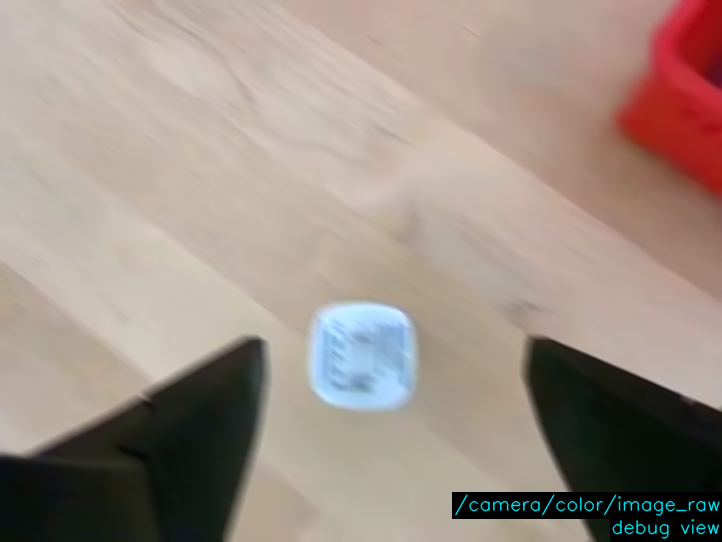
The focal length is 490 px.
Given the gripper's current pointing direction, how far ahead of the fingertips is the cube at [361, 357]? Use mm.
19 mm
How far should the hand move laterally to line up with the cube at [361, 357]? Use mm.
Left: 7 mm
